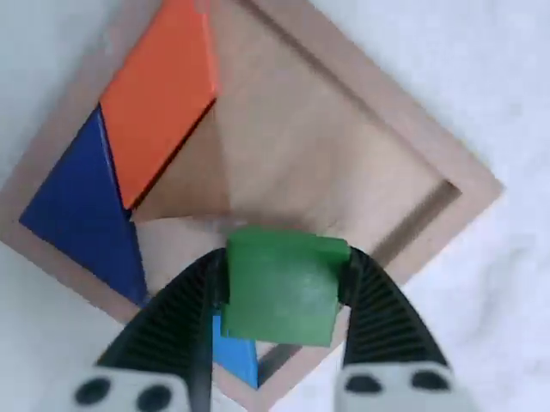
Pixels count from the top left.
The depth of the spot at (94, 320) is 143 mm.
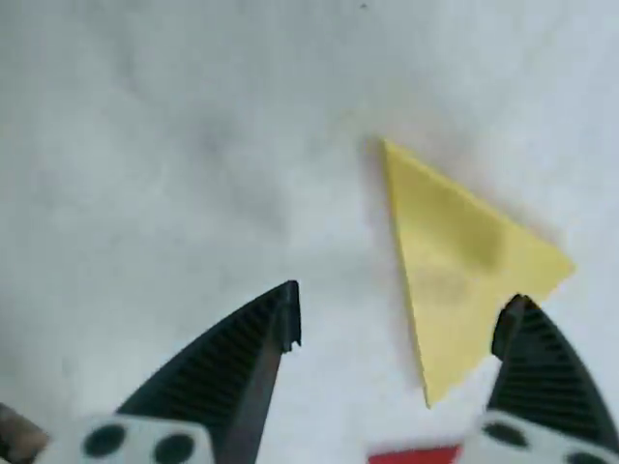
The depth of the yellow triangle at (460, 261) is 139 mm.
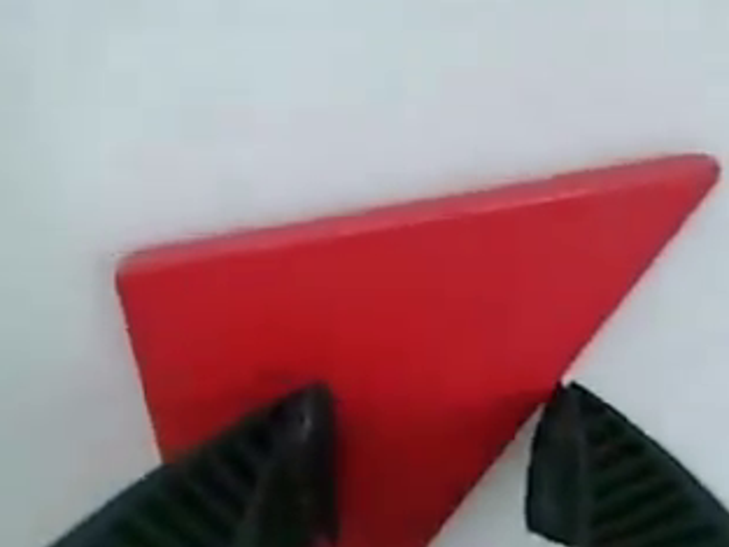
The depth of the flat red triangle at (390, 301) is 118 mm.
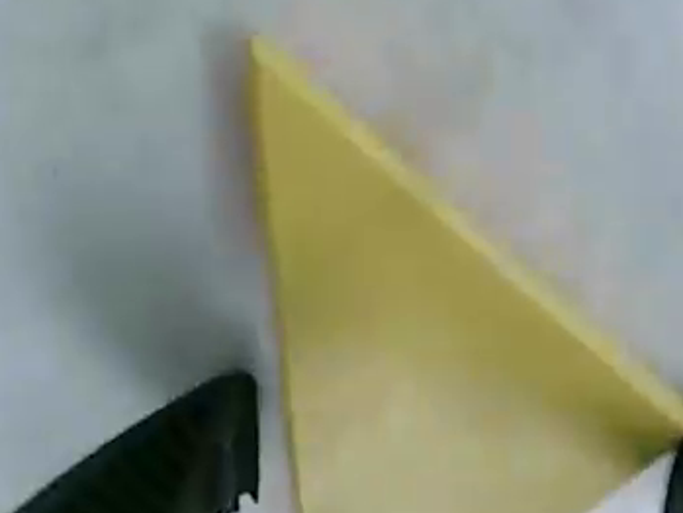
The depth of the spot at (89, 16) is 103 mm.
